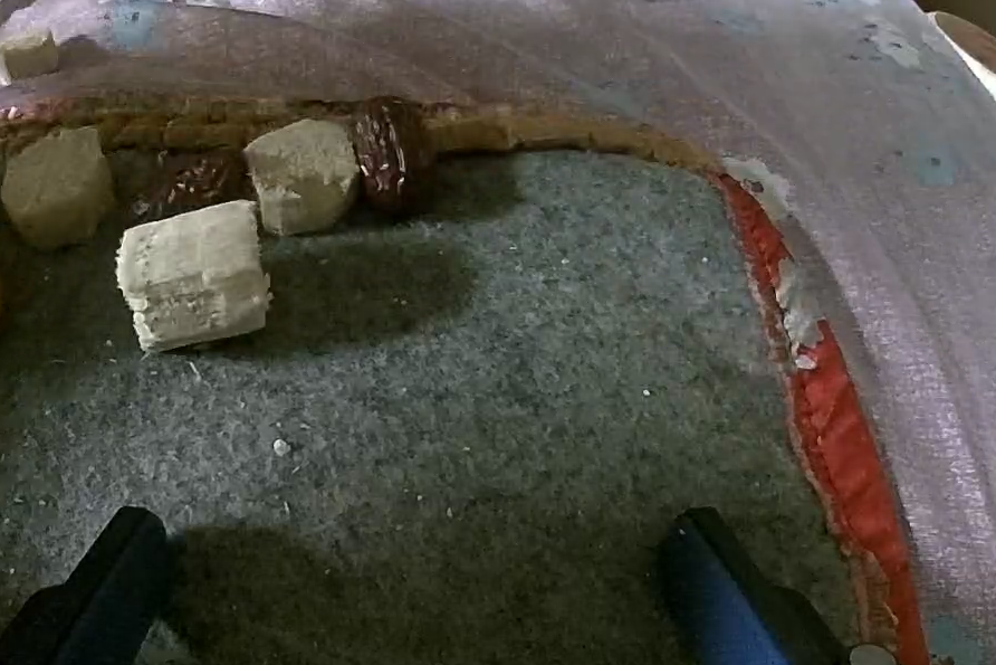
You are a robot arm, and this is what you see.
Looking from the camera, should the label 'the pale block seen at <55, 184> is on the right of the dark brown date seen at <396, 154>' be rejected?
Yes

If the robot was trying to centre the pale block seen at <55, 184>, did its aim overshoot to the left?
No

